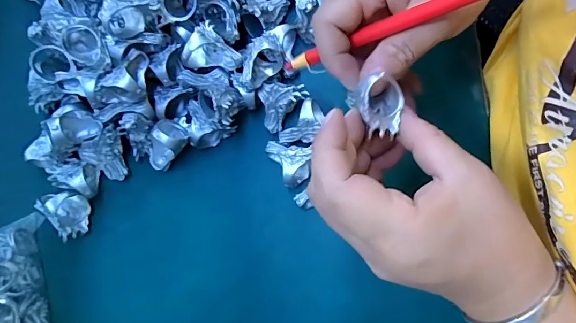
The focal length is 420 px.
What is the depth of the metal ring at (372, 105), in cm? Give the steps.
Edge pixels: (380, 72), (380, 136)
Physical span ≈ 3.3 cm
Span in pixels = 136 - 72 = 64 px
Distance = focal length × physical span / span in pixels = 420 × 3.3 / 64 = 21.7 cm
